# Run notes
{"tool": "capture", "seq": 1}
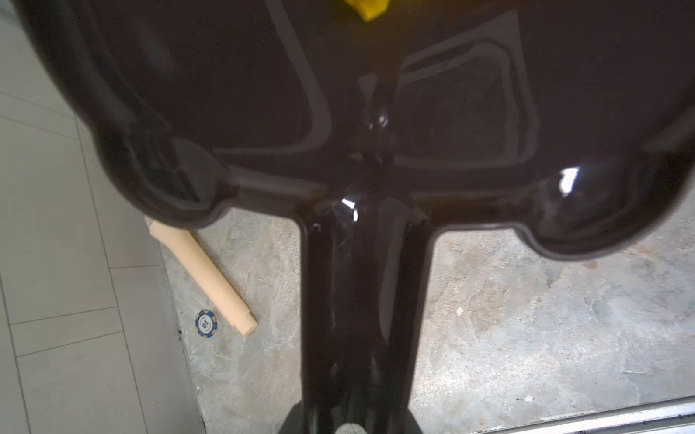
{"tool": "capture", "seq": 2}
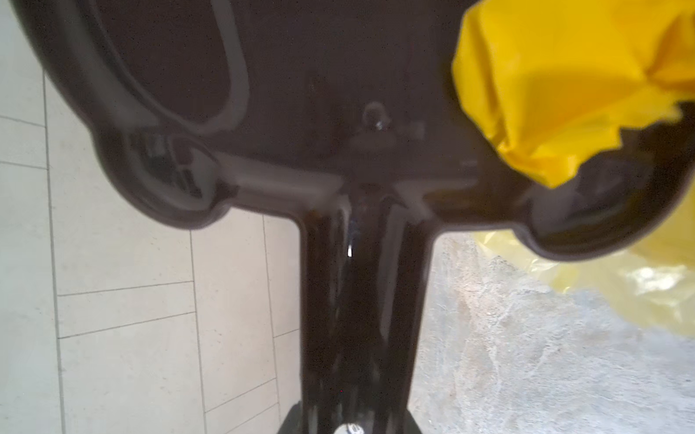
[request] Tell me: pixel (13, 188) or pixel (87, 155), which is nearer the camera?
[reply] pixel (13, 188)
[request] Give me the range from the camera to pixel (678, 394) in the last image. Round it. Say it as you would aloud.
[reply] twenty-four centimetres
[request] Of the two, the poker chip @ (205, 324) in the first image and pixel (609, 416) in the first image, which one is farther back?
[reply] the poker chip @ (205, 324) in the first image
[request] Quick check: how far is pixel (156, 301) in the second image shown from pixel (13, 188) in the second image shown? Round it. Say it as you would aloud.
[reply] sixteen centimetres
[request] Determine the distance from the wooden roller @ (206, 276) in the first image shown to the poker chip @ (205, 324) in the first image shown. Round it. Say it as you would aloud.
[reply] eight centimetres
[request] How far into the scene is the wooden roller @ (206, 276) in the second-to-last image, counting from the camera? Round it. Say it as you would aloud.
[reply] forty-one centimetres
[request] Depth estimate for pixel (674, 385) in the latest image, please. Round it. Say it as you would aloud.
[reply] twenty-five centimetres
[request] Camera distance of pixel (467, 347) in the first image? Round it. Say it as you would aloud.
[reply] thirty-three centimetres
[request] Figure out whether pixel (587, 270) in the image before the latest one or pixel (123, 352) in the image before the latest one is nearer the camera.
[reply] pixel (587, 270) in the image before the latest one
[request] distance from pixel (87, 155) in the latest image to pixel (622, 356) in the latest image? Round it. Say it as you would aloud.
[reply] fifty-six centimetres
